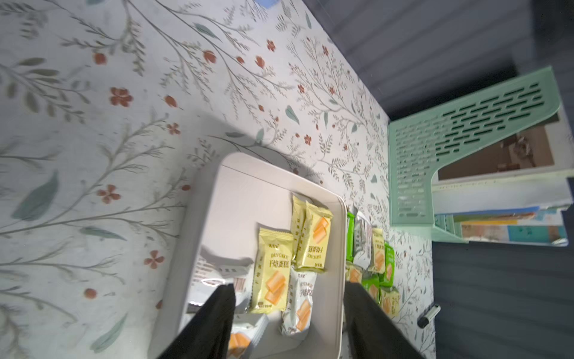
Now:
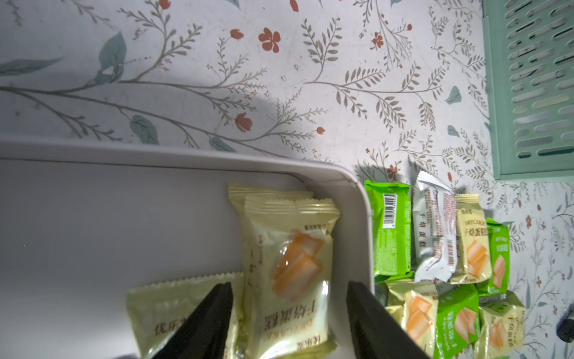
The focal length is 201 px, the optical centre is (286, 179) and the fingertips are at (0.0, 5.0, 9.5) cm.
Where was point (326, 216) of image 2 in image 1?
[329, 215]
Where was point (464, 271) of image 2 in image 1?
[373, 264]
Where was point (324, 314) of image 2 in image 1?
[324, 256]
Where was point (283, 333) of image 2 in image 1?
[311, 256]
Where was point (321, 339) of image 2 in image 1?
[322, 266]
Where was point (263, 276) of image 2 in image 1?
[310, 229]
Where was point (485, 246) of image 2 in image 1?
[383, 254]
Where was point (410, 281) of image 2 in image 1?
[351, 262]
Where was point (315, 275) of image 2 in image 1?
[325, 235]
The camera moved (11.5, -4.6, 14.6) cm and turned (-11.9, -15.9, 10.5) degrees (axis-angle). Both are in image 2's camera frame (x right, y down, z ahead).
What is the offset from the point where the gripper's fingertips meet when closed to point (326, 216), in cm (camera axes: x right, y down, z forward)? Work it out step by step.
Match in image 1: (329, 215)
Lens distortion: small
Without the rotation = (329, 215) rotated by (11.9, 15.9, -10.5) degrees = (394, 160)
Disparity in x = 394 - 326 = 68 px
Pixels from centre = 394 - 286 = 108 px
Depth = (focal length * move right - pixels from centre * move ahead) / disparity = (201 * 11.5 - 108 * 14.6) / 68 = (2311.5 - 1576.8) / 68 = 734.7 / 68 = 10.8 cm
Right of the camera ~ 2.1 cm
Down from the camera ~ 1.8 cm
From the fingertips = (right, down, depth) - fingertips = (2.1, 1.8, 10.8) - (0.0, 5.0, 9.5) = (2.1, -3.2, 1.3) cm
Between the fingers? no
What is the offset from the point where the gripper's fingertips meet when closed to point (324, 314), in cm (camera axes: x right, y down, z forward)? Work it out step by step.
Match in image 1: (324, 256)
Lens distortion: small
Without the rotation = (324, 256) rotated by (11.9, 15.9, -10.5) degrees = (393, 203)
Disparity in y = 203 - 314 = -111 px
Pixels from centre = 203 - 179 = 24 px
Depth = (focal length * move down - pixels from centre * move ahead) / disparity = (201 * (-4.6) - 24 * 14.6) / (-111) = (-924.6 - 350.4) / (-111) = -1275 / (-111) = 11.5 cm
Right of the camera ~ 2.2 cm
Down from the camera ~ 7.3 cm
From the fingertips = (right, down, depth) - fingertips = (2.2, 7.3, 11.5) - (0.0, 5.0, 9.5) = (2.2, 2.3, 2.0) cm
Between the fingers? no
